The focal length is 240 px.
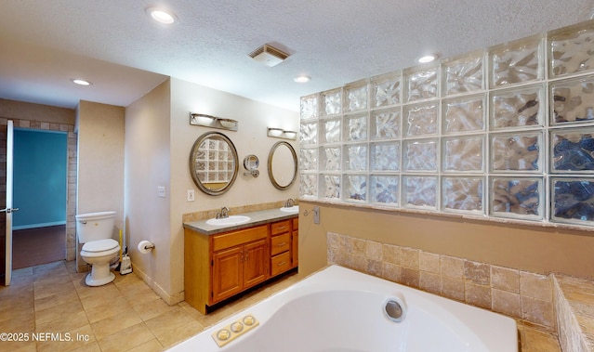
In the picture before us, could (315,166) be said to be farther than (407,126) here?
Yes

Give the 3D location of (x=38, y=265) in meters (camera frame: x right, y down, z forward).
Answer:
(-3.61, 1.25, 3.33)

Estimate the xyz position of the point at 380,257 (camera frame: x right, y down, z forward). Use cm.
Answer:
(58, 56, 164)

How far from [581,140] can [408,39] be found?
3.54 feet

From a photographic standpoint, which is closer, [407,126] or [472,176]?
[472,176]

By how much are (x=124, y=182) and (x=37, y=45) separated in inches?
81.0

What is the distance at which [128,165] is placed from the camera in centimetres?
334

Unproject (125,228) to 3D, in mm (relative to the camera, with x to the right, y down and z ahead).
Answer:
(-2442, 758, 3409)

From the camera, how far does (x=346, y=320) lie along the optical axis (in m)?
1.45

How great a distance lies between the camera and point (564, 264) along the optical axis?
1091 mm

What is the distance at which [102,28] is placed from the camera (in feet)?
5.12

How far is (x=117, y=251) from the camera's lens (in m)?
2.93

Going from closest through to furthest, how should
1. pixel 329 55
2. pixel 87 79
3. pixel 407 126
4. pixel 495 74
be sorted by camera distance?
pixel 495 74 → pixel 407 126 → pixel 329 55 → pixel 87 79

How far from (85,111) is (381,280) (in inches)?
158

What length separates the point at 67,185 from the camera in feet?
11.3

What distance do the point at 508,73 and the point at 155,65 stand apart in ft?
8.37

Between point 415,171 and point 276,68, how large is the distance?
1483mm

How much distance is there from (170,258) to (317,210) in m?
1.62

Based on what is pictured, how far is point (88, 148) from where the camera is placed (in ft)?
10.5

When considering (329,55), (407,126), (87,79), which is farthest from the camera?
(87,79)

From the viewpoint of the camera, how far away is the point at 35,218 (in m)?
5.47

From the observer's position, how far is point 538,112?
1.16 metres
